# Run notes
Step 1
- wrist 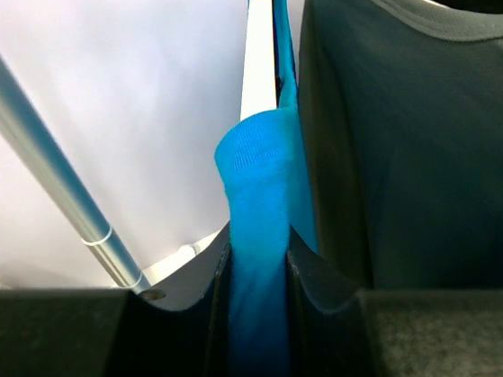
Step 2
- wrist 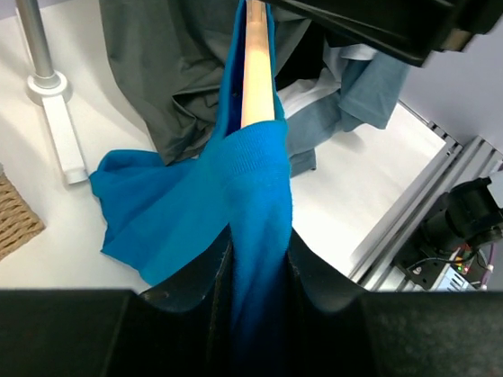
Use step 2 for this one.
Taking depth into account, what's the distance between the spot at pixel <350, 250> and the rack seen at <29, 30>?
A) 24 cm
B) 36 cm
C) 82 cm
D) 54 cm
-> D
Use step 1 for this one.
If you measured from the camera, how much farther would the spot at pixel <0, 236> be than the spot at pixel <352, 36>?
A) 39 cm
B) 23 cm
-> B
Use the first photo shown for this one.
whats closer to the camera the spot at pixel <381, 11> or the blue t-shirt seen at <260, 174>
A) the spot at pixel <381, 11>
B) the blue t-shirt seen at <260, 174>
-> B
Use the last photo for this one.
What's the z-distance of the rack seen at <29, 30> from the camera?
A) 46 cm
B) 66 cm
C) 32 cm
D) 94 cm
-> A
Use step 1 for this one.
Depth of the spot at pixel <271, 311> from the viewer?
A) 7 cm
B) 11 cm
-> B
